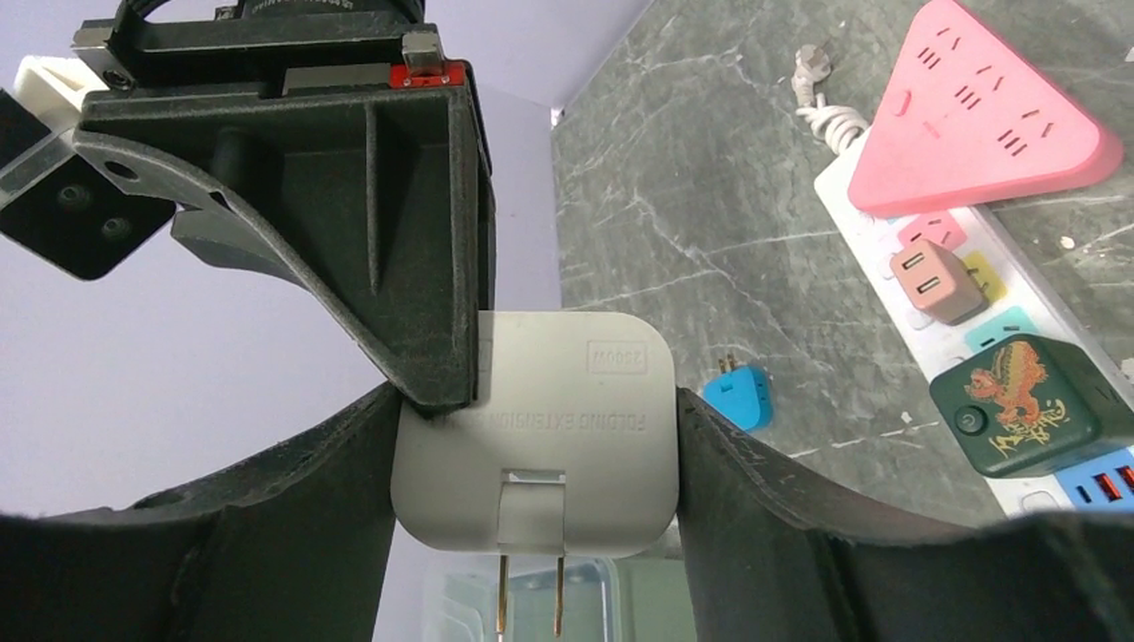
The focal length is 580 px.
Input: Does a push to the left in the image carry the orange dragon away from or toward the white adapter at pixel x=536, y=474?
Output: Toward.
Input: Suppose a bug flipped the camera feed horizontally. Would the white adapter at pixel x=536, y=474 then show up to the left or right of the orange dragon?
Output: Right.
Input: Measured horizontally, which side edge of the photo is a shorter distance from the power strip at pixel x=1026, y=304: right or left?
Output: Right.
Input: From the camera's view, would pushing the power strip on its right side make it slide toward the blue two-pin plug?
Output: Yes.
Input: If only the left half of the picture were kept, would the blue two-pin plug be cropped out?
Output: Yes.
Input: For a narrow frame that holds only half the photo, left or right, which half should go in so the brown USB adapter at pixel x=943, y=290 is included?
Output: Right.
